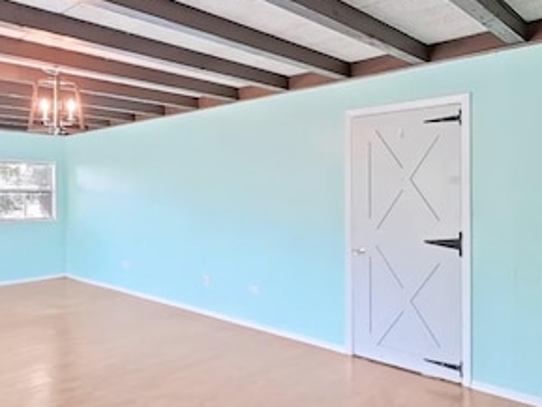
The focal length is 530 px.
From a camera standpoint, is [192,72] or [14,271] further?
[14,271]

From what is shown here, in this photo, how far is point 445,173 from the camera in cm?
404

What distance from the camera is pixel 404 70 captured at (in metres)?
4.21

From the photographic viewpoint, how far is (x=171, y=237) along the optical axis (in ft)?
20.4

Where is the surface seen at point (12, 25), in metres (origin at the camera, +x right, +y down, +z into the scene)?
(-1.41, -0.96, 2.71)

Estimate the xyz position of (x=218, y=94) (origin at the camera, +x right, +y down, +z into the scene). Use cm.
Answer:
(-54, -105, 512)

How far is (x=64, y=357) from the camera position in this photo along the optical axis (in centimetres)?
421

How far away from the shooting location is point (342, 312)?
4.63 meters

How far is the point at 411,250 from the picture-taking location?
4206mm

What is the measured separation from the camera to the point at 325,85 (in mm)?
4686

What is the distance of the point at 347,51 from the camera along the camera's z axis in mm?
4097

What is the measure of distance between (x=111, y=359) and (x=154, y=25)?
2676 millimetres

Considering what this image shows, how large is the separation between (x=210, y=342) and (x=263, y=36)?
2719 millimetres

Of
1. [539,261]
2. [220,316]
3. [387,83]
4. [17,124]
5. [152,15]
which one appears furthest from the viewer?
[17,124]

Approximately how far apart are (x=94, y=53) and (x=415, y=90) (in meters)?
2.42

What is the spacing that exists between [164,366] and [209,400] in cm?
73

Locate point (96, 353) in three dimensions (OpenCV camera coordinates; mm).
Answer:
(-1487, 1264, 4337)

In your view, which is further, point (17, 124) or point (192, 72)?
point (17, 124)

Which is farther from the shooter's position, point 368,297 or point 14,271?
point 14,271

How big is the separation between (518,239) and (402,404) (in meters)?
1.32

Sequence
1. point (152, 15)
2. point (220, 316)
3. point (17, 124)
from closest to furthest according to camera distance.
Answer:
point (152, 15) < point (220, 316) < point (17, 124)

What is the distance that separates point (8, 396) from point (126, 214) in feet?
12.1

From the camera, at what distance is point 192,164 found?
19.5ft
